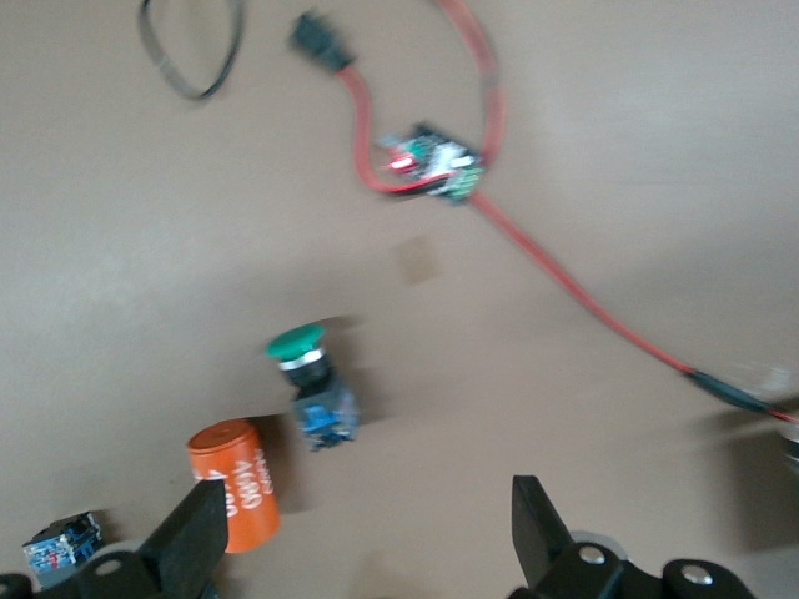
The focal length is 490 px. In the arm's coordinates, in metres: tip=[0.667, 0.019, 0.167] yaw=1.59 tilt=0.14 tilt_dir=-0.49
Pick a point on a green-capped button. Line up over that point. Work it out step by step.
Green-capped button: pixel (308, 377)
Spot straight below the gripper: (405, 342)
Error right in the image ≈ -0.059 m
Error up in the image ≈ -0.014 m
Image right, in the arm's axes = (cos(yaw), sin(yaw)) = (cos(1.59), sin(1.59)) = (-0.019, 1.000)
Image up, in the arm's axes = (-sin(yaw), cos(yaw)) = (-1.000, -0.019)
Move = error right · image right + error up · image up = -0.059 · (-0.019, 1.000) + (-0.014) · (-1.000, -0.019) = (0.015, -0.059) m
Goal = tip + move = (0.667, 0.019) + (0.015, -0.059) = (0.682, -0.040) m
Distance to move = √(0.015² + (-0.059)²) = 0.061 m
Already lined up (within 0.02 m)? 0.061 ≥ 0.02, so no
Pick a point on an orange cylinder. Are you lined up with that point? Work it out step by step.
Orange cylinder: pixel (236, 484)
Spot straight below the gripper: (405, 342)
Error right in the image ≈ -0.112 m
Error up in the image ≈ -0.087 m
Image right, in the arm's axes = (cos(yaw), sin(yaw)) = (cos(1.59), sin(1.59)) = (-0.019, 1.000)
Image up, in the arm's axes = (-sin(yaw), cos(yaw)) = (-1.000, -0.019)
Move = error right · image right + error up · image up = -0.112 · (-0.019, 1.000) + (-0.087) · (-1.000, -0.019) = (0.089, -0.110) m
Goal = tip + move = (0.667, 0.019) + (0.089, -0.110) = (0.756, -0.091) m
Distance to move = √(0.089² + (-0.110)²) = 0.141 m
Lined up (within 0.02 m)? 0.141 ≥ 0.02, so no
